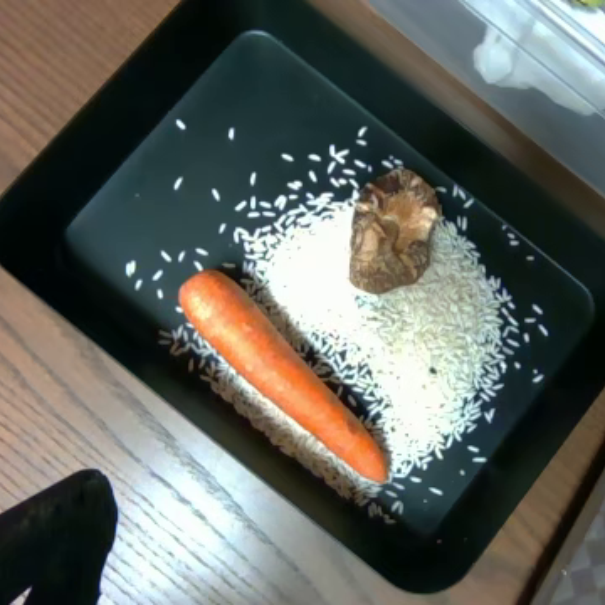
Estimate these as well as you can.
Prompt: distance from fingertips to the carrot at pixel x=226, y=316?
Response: around 17.3 cm

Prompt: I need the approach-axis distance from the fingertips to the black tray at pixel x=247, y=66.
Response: around 25.1 cm

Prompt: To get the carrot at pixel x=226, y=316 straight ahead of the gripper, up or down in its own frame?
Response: down

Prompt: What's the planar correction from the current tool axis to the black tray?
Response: left by 6.8 cm and up by 5.8 cm

